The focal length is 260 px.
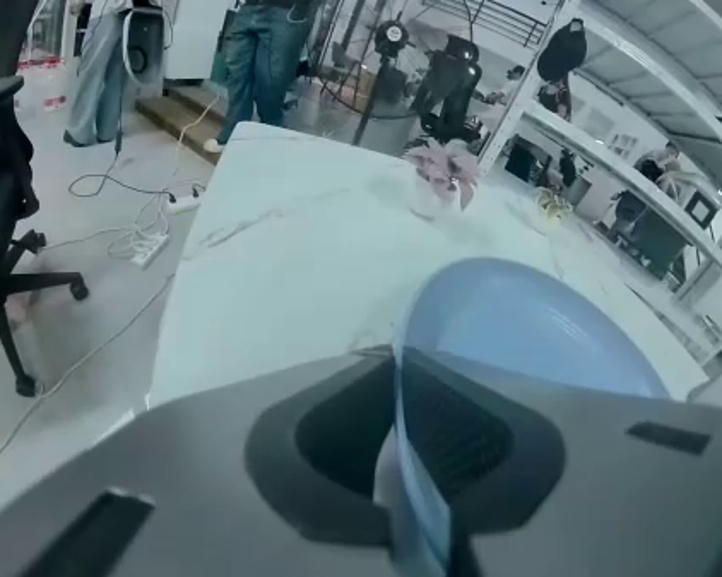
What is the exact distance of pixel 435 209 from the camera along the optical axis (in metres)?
0.27

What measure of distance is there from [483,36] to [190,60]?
3.84 meters

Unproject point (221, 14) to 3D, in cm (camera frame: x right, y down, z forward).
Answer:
(-155.5, -259.7, 154.6)

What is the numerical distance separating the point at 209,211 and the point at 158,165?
6.082ft

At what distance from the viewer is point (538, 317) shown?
0.644 ft

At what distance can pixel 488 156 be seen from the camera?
2.893ft

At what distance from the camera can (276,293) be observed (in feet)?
0.50

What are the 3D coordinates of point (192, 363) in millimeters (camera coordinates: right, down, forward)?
(-76, 36, 110)

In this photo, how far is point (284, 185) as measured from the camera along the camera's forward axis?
229 millimetres

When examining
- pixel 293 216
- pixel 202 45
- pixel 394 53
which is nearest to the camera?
pixel 293 216

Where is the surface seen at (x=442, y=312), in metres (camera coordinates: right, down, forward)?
(0.050, 0.016, 0.159)

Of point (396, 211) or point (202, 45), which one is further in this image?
point (202, 45)

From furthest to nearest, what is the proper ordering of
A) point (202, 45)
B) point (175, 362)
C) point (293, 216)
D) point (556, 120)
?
point (202, 45), point (556, 120), point (293, 216), point (175, 362)

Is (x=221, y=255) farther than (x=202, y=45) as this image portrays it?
No

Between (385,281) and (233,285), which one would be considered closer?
(233,285)

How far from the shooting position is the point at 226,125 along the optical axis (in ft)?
4.85

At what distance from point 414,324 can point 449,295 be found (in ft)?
0.12

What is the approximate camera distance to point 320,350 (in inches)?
5.46

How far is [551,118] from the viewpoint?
68.1 cm

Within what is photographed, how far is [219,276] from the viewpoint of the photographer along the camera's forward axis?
144 mm

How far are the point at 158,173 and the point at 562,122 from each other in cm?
217.0

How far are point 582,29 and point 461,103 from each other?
1.44 metres

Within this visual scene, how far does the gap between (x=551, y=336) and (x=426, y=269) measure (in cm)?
12.5
